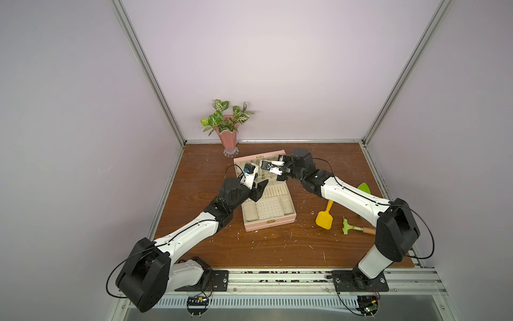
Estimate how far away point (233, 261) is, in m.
0.80
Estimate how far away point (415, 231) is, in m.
0.47
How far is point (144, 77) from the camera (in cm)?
90.4
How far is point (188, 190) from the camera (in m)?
1.02
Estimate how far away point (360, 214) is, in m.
0.52
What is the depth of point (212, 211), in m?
0.62
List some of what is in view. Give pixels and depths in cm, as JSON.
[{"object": "green toy rake", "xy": [346, 226], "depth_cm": 88.8}, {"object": "aluminium front rail", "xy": [245, 280], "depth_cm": 76.9}, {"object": "potted plant pink vase", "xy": [226, 126], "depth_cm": 103.4}]
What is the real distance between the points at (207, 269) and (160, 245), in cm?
28.1
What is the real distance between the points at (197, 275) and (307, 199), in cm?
58.6
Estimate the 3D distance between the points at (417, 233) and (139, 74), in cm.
117.0
